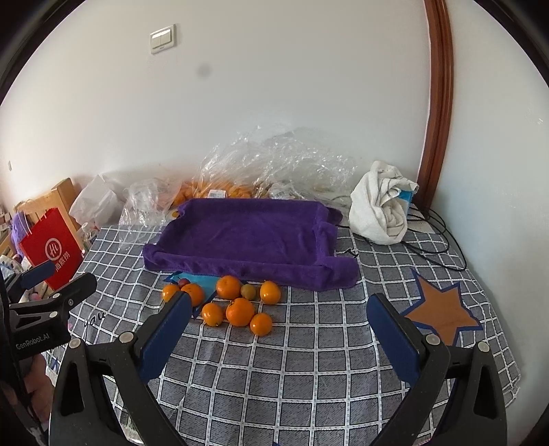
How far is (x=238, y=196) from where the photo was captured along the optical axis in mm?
536

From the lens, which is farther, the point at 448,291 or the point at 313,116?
the point at 313,116

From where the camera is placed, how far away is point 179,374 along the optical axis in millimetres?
218

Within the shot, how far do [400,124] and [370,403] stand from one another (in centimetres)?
66.0

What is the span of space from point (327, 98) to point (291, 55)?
6.17 inches

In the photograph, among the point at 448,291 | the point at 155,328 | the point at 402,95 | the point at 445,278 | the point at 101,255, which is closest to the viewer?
the point at 155,328

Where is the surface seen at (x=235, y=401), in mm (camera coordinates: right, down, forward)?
(-52, 204, 193)

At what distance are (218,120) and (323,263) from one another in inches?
18.98

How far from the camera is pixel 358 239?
424 millimetres

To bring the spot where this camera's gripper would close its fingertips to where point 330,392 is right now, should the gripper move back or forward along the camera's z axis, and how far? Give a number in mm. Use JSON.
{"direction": "forward", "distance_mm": 71}

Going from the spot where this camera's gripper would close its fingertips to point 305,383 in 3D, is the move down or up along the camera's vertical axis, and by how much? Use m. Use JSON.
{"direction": "down", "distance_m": 0.147}

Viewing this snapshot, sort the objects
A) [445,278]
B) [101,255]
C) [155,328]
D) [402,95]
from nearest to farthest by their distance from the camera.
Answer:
[155,328], [445,278], [101,255], [402,95]

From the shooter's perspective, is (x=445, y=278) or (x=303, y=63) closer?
(x=445, y=278)

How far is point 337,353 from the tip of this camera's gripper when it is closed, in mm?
187

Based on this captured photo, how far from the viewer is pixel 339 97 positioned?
1.536 feet

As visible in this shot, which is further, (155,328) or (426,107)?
(426,107)

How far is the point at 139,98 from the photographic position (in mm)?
462

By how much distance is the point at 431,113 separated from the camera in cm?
43.0

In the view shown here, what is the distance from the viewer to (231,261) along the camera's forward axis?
1.119 feet

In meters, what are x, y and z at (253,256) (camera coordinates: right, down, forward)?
(-0.048, 0.042, 0.395)

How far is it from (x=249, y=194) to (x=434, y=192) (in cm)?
57.6

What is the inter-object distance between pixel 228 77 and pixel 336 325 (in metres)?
0.623

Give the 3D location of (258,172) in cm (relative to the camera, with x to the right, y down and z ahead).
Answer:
(-5.4, -16.9, 55.9)

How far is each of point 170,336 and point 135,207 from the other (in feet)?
1.748

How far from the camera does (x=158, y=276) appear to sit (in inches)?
14.15

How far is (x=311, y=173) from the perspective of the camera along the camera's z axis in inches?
20.73

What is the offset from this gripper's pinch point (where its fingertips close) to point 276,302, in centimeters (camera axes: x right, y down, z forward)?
(-0.5, 6.9, 18.3)
